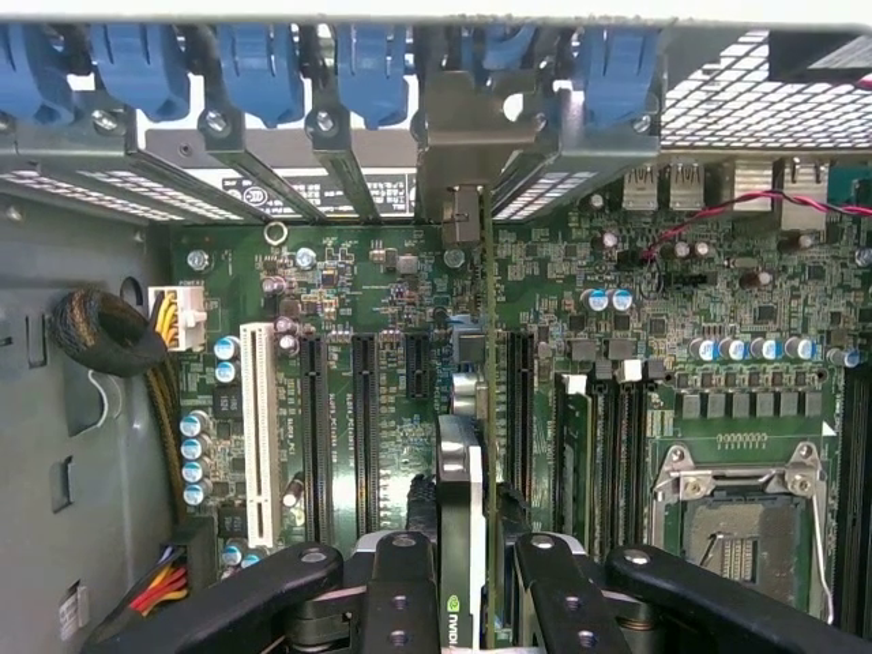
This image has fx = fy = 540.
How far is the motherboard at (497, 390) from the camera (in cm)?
22.4
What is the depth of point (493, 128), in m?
0.10
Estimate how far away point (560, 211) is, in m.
0.21
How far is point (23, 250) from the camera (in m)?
0.14
